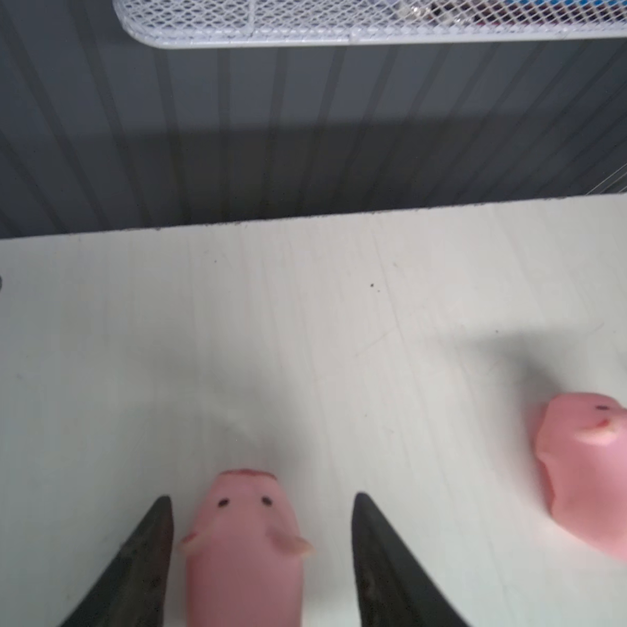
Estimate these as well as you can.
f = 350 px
Input: Must the end effector translate rightward to align with the pink pig @ (607, 455)?
Output: Yes
Input: What advance is still needed to bring the fingertips level with the pink pig @ (607, 455)? Reply in plain English.
Output: About 13 millimeters, forward only.
